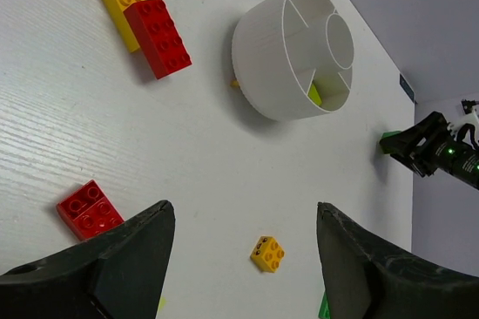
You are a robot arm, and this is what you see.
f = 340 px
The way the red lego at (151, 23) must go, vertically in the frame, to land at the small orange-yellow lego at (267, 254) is down.
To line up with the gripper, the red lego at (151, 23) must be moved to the right in this image.
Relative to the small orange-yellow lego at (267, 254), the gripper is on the left.
